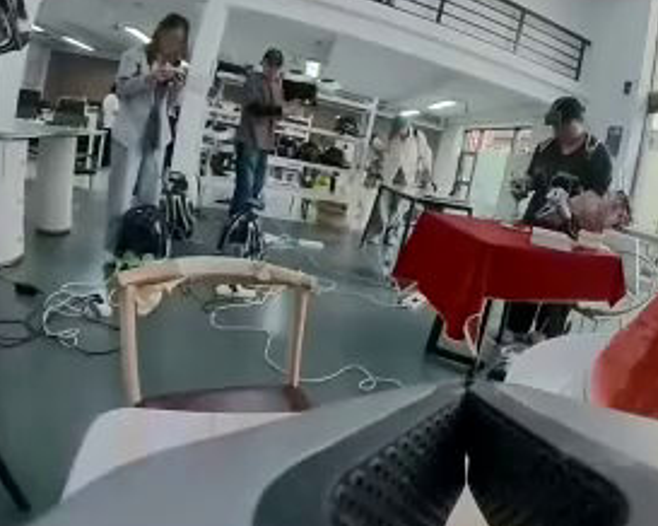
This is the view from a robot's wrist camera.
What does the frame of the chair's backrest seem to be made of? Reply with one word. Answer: Wood
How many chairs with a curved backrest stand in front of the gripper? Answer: Just one
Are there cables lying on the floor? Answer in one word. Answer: Yes
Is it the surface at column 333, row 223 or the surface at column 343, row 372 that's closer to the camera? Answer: the surface at column 343, row 372
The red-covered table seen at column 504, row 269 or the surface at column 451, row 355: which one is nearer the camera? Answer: the red-covered table seen at column 504, row 269
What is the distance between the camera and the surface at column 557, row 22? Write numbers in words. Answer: four hundred seven centimetres
